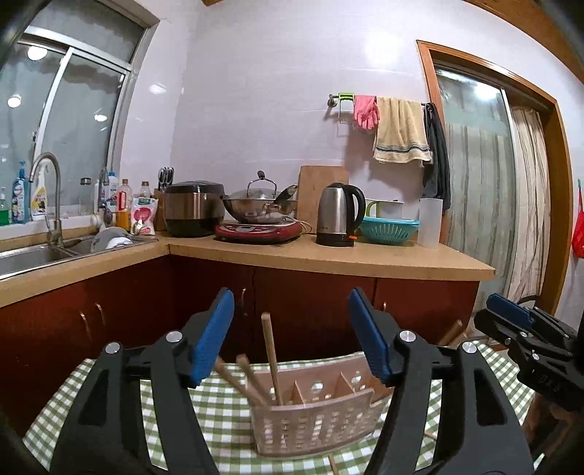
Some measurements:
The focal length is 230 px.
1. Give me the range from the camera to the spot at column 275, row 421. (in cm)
Roughly 17.8 cm.
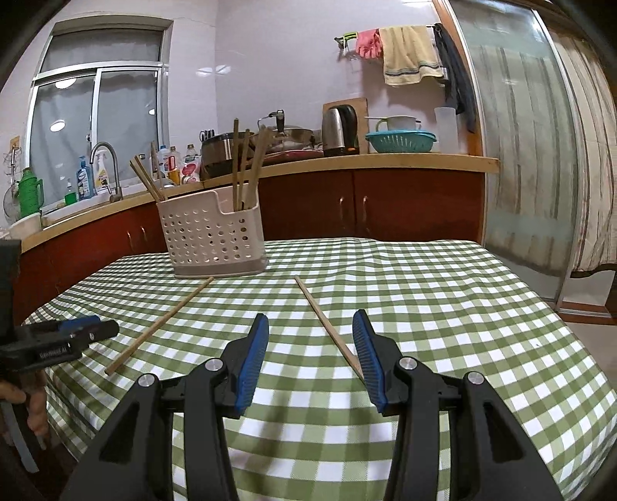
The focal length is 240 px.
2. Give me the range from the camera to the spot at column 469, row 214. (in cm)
Roughly 50.9 cm.
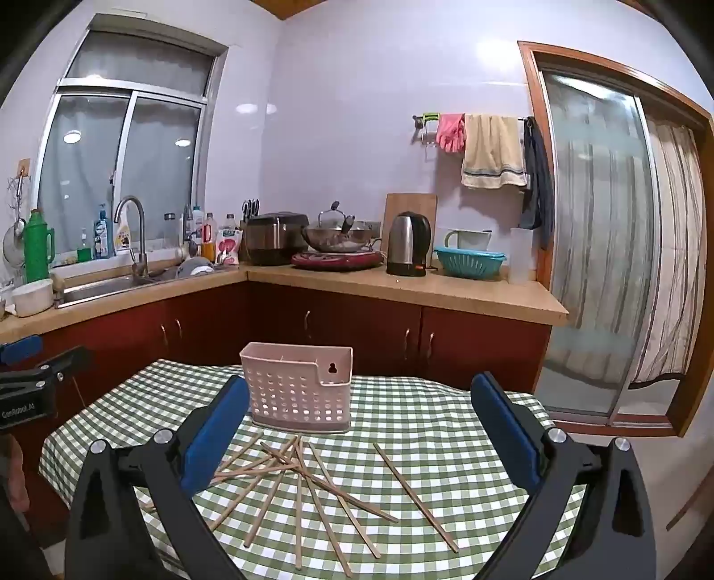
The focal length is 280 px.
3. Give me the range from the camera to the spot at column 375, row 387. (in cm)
Roughly 61.5 cm.
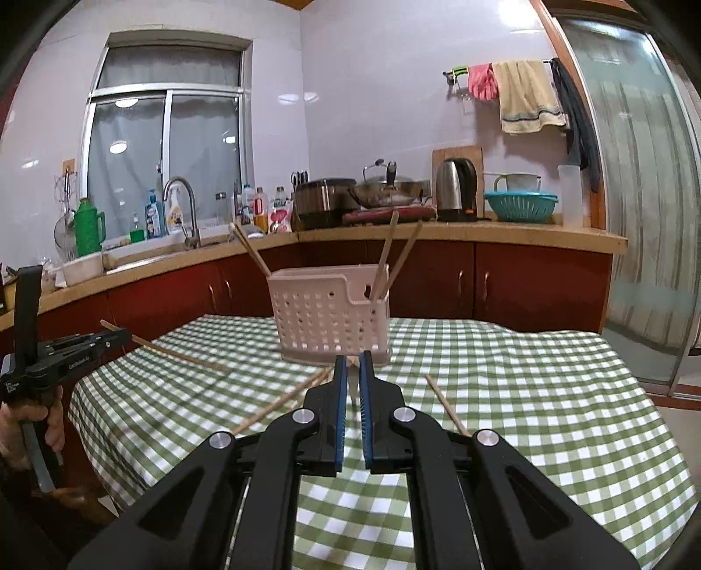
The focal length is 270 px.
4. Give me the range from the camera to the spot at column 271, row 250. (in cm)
Roughly 101.4 cm.
